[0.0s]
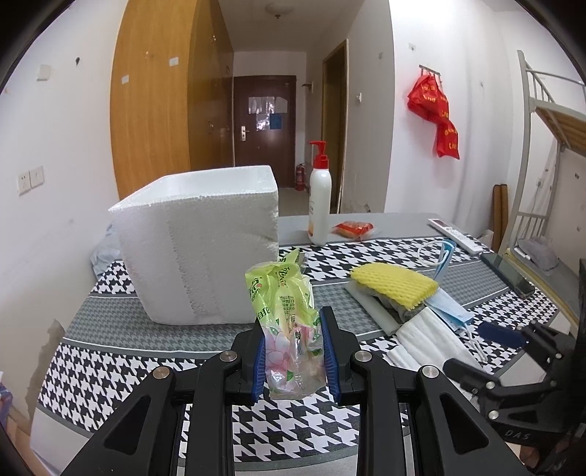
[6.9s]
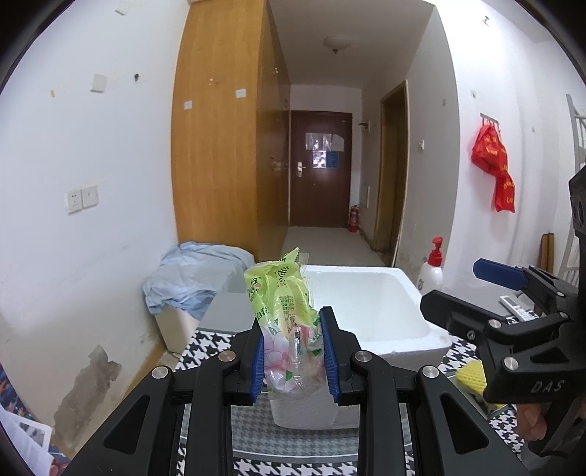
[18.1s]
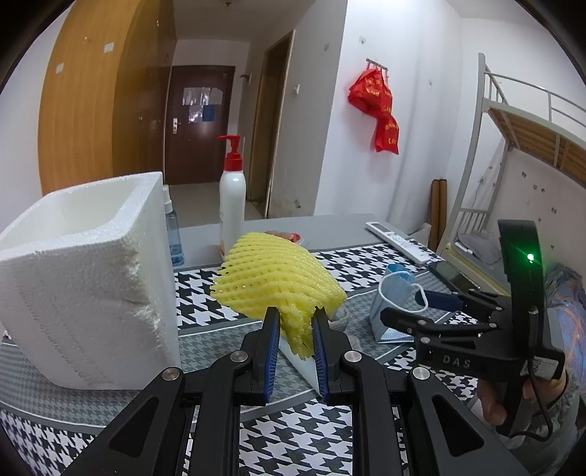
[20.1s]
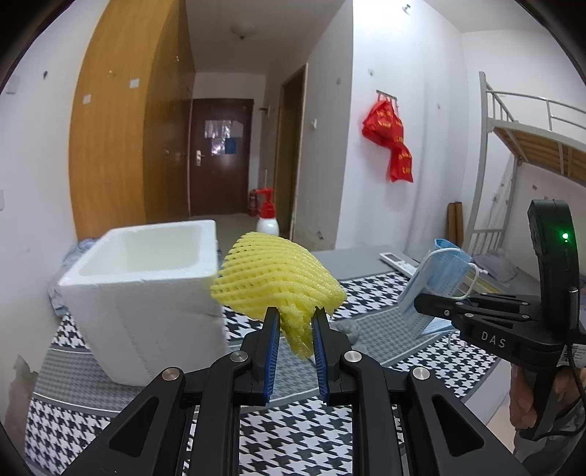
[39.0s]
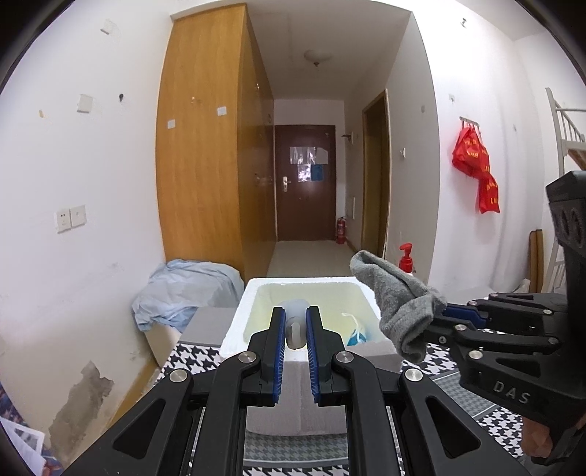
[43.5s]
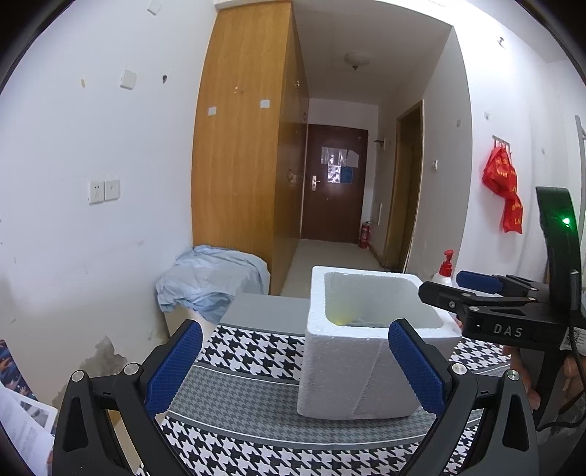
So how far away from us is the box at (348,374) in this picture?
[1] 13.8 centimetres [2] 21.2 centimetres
2
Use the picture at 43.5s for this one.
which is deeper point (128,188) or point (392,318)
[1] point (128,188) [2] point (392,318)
1
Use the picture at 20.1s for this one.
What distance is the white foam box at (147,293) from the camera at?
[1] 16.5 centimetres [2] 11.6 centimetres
1
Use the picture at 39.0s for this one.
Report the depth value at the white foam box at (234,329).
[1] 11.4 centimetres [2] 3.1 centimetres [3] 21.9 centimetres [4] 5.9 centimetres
3
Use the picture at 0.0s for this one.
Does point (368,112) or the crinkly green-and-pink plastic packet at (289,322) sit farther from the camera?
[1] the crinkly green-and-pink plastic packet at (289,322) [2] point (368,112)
2
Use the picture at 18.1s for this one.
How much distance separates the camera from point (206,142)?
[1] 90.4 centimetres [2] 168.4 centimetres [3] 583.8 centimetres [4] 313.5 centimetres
4
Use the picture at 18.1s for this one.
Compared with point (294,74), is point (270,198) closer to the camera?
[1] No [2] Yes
1
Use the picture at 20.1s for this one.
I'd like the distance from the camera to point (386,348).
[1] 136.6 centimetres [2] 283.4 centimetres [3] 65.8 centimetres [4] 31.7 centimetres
4
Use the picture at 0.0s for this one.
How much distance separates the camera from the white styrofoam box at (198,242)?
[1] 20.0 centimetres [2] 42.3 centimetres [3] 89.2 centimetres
1
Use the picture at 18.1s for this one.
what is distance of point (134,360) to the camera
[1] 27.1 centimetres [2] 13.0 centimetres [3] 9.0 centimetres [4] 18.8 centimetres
2
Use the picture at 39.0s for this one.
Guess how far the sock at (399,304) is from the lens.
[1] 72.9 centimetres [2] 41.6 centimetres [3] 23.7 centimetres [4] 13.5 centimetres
4
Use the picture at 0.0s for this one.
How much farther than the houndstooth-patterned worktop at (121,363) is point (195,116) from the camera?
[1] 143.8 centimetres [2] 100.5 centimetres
2
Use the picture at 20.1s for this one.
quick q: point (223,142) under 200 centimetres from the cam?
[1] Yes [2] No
2
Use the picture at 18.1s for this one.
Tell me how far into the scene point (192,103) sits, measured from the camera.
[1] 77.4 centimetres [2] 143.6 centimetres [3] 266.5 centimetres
3
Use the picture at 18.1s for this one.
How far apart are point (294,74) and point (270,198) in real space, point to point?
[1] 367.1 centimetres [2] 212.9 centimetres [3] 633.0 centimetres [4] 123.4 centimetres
4
